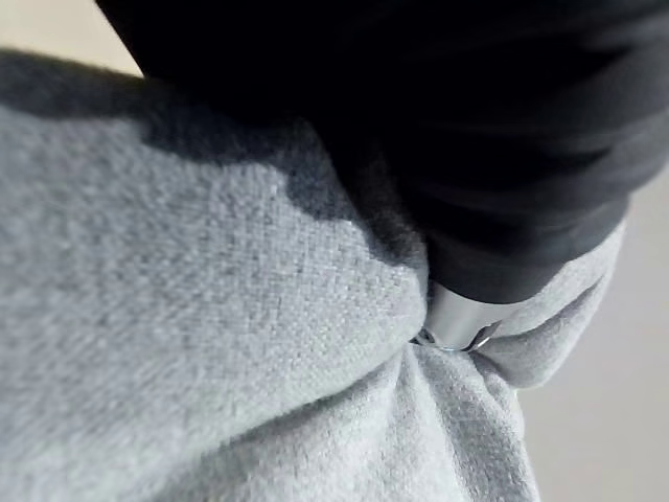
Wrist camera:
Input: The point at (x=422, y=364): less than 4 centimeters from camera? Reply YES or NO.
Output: NO
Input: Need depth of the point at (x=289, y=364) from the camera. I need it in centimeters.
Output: 6.2
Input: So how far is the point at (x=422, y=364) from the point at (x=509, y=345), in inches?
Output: 1.6
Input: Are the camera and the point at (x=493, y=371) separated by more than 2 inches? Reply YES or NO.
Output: YES
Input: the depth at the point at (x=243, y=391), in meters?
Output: 0.059
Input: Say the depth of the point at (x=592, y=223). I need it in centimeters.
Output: 6.6
